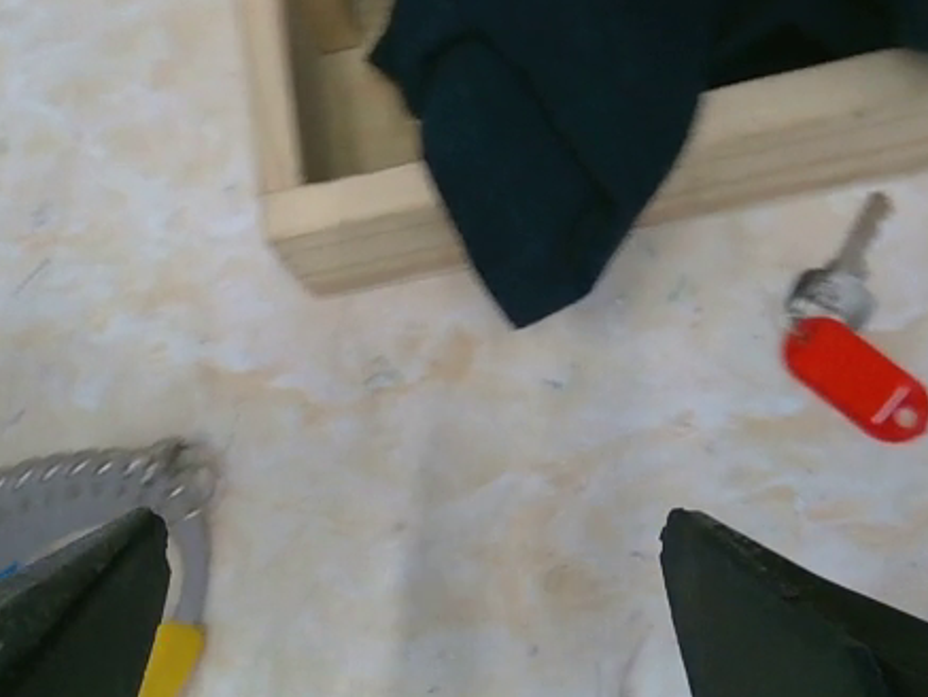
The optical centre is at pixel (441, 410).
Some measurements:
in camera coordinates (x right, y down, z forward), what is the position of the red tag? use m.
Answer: (0.121, -0.016, 0.256)
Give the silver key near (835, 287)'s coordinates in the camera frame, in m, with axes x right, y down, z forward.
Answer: (0.126, -0.039, 0.264)
